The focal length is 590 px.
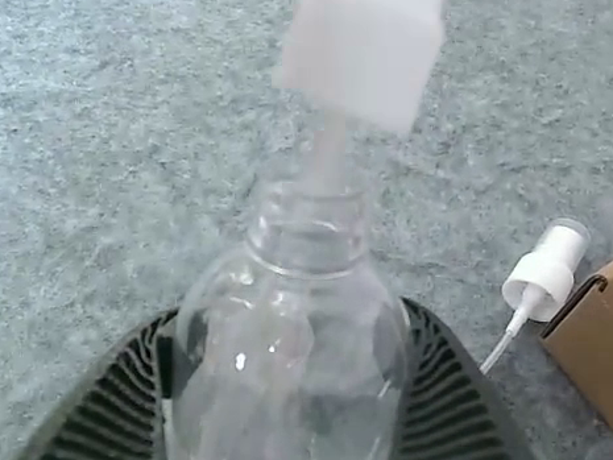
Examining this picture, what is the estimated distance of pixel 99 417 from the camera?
3.72 inches

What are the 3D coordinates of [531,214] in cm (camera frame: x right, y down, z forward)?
(10.2, -0.7, 26.9)

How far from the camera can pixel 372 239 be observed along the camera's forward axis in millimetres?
257

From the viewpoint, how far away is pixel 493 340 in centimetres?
23.4

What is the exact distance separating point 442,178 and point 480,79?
0.074 metres

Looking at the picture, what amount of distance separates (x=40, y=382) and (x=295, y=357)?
14.6 cm

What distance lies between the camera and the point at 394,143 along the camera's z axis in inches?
11.34

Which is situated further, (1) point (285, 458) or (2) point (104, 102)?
(2) point (104, 102)

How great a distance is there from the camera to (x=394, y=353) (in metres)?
0.117

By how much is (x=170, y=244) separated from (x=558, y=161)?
0.186 m

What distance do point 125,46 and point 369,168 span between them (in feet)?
0.488

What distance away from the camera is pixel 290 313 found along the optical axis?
0.113 metres

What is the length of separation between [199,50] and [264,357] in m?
0.243

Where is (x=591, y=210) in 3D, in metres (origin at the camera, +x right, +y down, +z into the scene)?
(0.131, -0.009, 0.272)

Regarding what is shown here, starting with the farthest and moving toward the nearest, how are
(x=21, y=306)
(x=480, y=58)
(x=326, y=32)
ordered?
1. (x=480, y=58)
2. (x=21, y=306)
3. (x=326, y=32)

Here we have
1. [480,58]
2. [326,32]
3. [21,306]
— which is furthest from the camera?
[480,58]

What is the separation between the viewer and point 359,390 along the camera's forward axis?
11.5 cm

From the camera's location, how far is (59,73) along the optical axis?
0.306 m

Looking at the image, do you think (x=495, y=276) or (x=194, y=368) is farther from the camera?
(x=495, y=276)

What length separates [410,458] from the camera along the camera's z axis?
0.305 ft

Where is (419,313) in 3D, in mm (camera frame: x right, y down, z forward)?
(24, 18, 125)

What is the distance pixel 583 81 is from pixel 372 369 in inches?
10.47

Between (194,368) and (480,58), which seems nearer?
(194,368)
